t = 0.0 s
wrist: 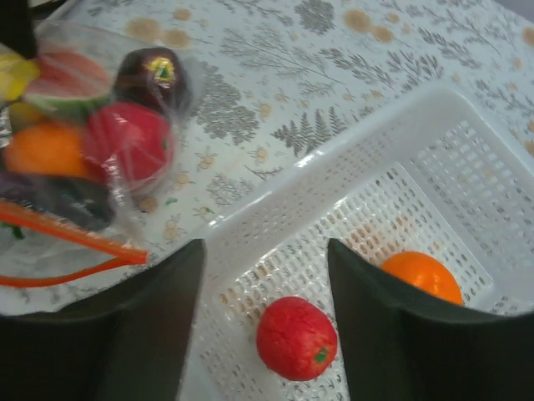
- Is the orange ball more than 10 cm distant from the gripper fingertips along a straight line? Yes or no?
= yes
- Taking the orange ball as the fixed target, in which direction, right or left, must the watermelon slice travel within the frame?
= right
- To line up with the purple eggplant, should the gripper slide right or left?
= left
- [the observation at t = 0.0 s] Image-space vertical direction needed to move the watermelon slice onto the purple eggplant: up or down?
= down
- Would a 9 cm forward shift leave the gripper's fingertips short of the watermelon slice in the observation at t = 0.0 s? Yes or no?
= yes
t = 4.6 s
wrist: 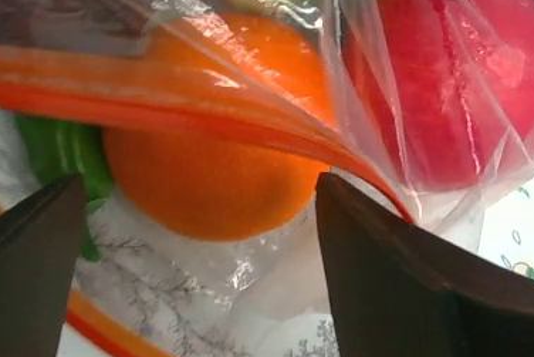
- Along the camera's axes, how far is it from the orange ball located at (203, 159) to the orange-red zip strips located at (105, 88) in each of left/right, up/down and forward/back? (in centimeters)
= left by 2.2; up by 1.8; back by 2.9
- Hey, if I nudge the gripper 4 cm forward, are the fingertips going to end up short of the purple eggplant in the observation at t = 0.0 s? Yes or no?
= yes
